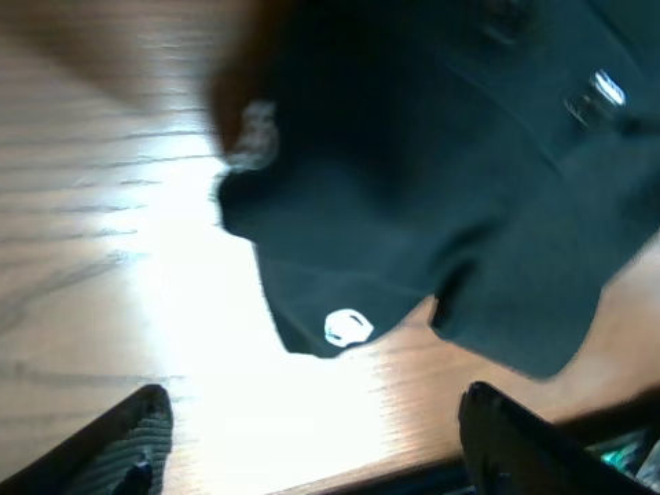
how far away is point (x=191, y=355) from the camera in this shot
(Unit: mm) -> ~192 mm
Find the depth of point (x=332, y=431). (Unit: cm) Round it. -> ~25 cm
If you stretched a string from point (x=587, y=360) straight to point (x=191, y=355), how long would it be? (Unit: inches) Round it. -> ~10 in
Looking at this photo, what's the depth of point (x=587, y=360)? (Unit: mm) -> ~286 mm
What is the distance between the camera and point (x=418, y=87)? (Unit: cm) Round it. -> ~11 cm
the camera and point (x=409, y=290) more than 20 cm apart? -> no
